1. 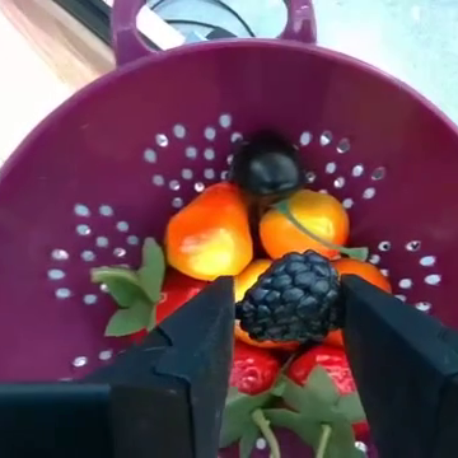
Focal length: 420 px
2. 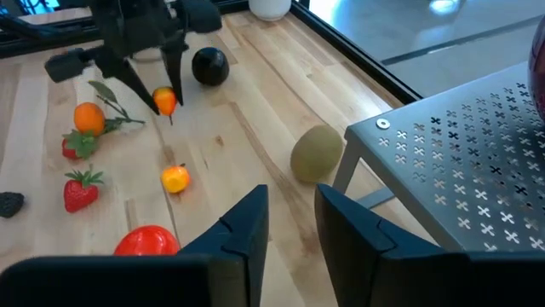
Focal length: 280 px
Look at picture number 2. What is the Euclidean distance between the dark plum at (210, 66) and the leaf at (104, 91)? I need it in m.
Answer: 0.148 metres
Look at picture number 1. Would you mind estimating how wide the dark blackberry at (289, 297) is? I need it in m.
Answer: 0.023 metres
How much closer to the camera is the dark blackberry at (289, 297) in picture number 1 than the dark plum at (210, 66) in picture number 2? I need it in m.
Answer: 0.321 metres
